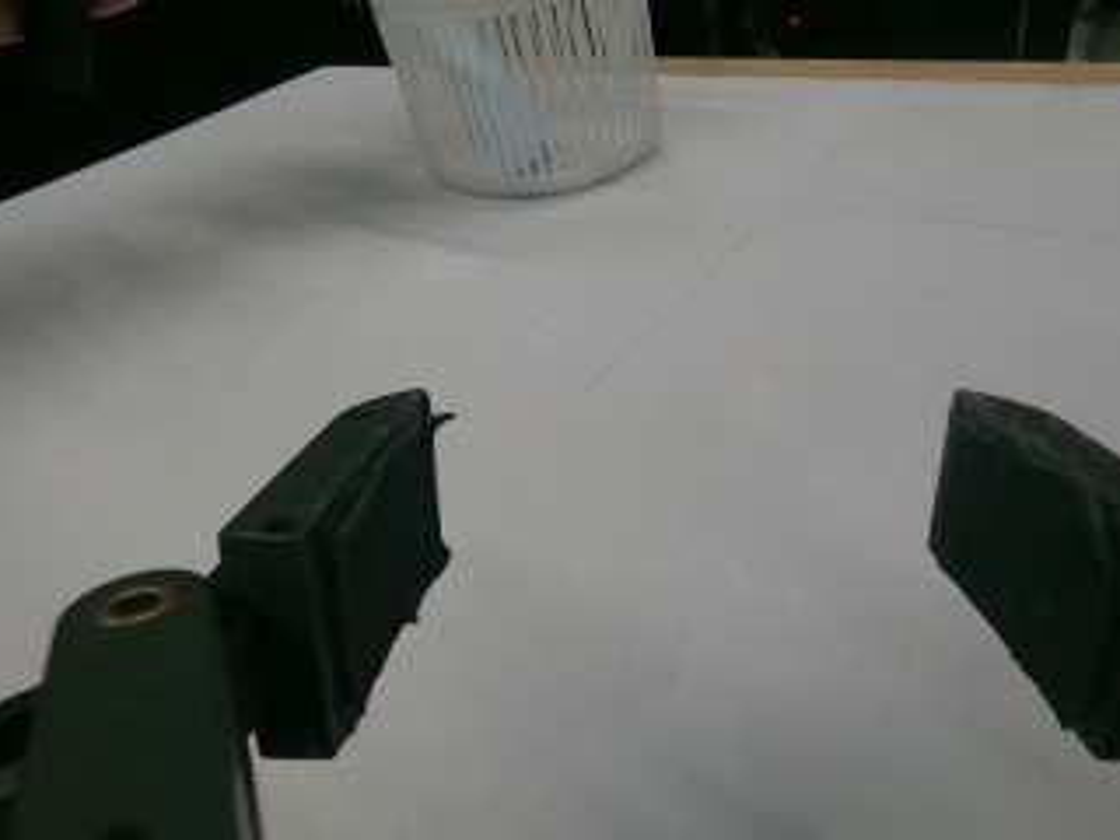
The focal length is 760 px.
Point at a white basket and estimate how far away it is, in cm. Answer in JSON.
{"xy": [519, 96], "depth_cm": 32.7}
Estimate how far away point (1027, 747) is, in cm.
13.5
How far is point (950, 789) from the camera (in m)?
0.132
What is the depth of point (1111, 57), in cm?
137.9
